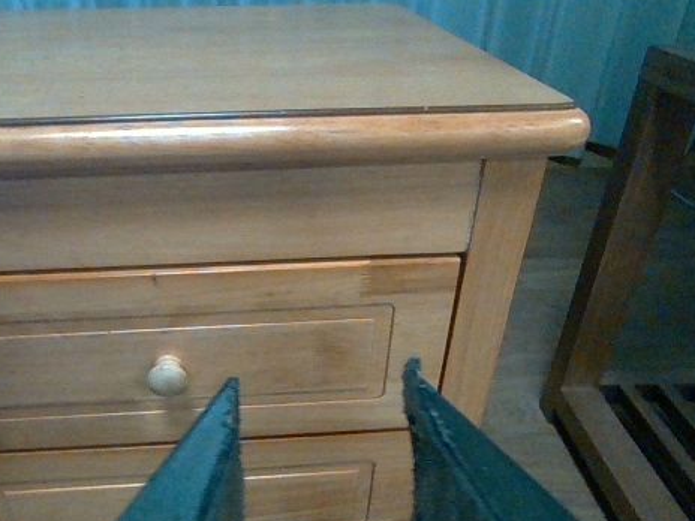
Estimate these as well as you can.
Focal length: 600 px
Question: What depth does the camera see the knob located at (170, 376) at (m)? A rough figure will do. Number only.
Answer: 0.38

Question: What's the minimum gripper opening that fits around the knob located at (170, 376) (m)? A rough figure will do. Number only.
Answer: 0.02

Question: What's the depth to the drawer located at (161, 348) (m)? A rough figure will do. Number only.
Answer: 0.38

